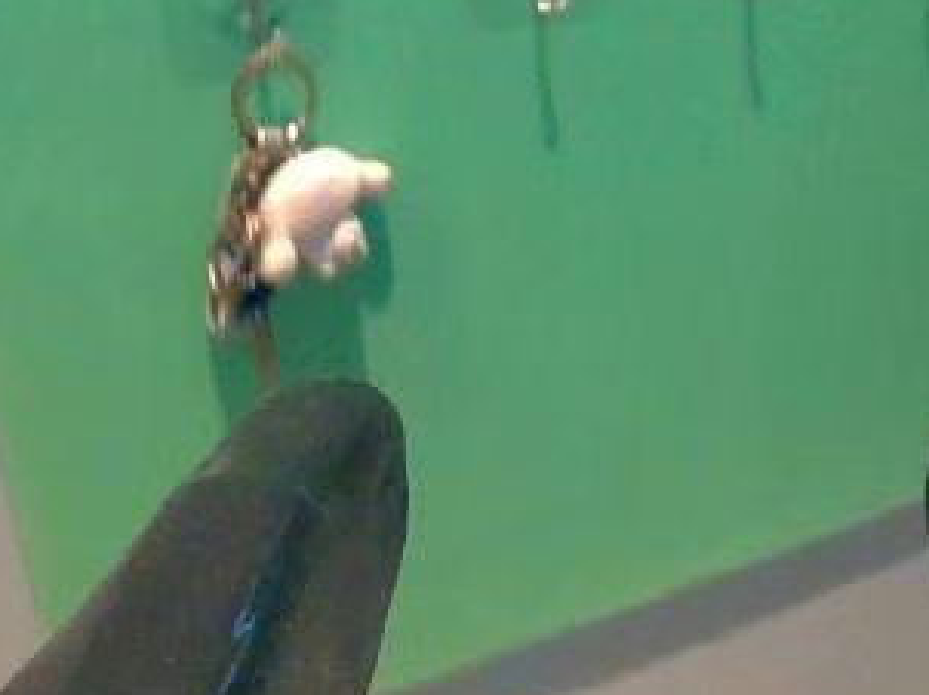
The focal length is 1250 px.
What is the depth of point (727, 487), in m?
0.561
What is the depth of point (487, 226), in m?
0.433
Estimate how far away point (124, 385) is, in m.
0.384
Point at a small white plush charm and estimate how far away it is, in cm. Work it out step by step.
Pixel: (312, 229)
Edge pixels: (324, 149), (324, 275)
Apparent span = 275 - 149 = 126 px
Physical span ≈ 3.8 cm
Distance from the camera = focal length · physical span / apparent span = 1250 · 3.8 / 126 = 37.7 cm
